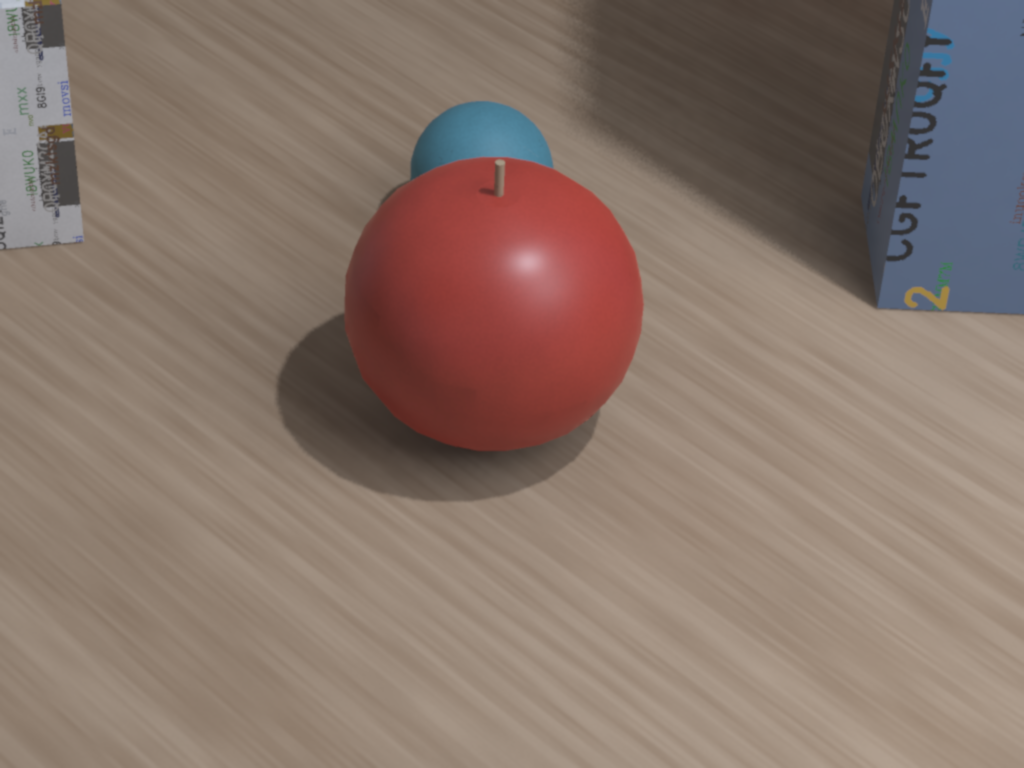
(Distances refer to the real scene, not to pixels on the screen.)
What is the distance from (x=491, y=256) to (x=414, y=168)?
0.107m

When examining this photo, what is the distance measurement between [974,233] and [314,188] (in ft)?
0.661

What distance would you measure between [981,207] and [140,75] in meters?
0.278

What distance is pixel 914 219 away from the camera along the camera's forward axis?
707mm

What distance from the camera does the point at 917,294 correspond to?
2.379ft

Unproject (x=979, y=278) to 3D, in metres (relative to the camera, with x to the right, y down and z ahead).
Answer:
(0.136, -0.031, 0.721)

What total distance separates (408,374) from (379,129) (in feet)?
0.555

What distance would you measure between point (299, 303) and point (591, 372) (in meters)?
0.117

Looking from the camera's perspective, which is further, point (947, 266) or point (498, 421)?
point (947, 266)

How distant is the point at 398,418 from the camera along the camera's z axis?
2.177 ft

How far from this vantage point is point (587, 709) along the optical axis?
60.9cm

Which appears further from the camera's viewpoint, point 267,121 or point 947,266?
point 267,121

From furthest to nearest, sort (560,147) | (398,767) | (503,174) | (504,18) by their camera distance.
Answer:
(504,18)
(560,147)
(503,174)
(398,767)

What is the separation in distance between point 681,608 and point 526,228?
0.346 feet

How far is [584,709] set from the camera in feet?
1.998

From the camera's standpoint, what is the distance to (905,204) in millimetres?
703

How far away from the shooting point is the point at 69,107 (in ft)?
2.313

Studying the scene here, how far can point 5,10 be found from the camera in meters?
0.680

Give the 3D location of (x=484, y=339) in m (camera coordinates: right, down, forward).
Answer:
(-0.007, -0.011, 0.627)

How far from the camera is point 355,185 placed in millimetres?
765

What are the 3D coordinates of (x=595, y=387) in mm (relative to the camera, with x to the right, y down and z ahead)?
(22, 1, 646)

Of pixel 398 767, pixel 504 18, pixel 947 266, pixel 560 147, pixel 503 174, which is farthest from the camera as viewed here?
pixel 504 18

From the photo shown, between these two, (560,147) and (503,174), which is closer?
(503,174)
